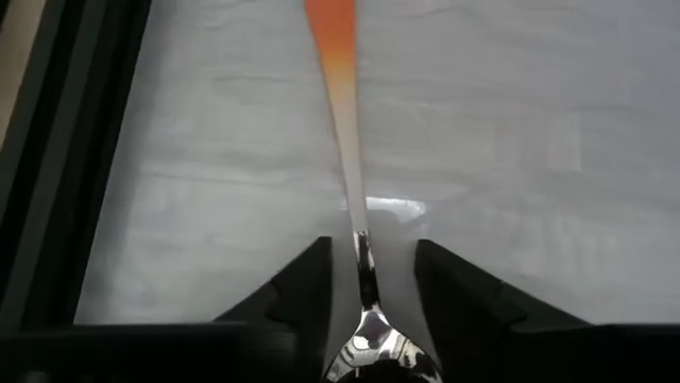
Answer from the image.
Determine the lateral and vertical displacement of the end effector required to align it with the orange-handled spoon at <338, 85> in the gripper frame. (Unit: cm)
left 1.2 cm / up 5.0 cm
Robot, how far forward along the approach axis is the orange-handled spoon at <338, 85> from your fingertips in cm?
2.6 cm
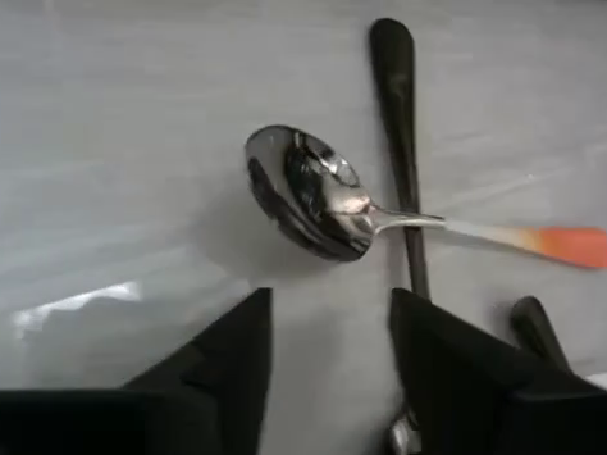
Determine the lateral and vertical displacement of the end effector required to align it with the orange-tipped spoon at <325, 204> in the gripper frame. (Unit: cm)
left 0.3 cm / up 3.0 cm
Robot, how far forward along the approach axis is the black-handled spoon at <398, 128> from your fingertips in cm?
5.2 cm
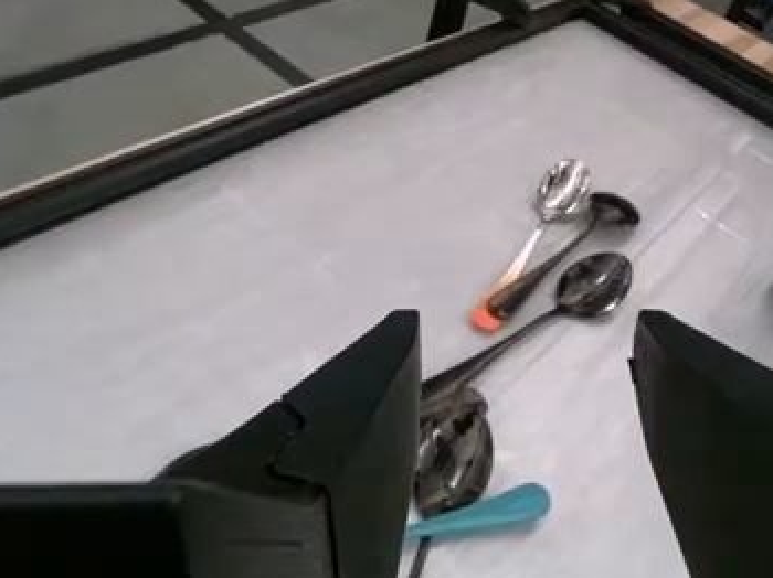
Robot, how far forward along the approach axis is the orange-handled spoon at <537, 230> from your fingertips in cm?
36.2 cm
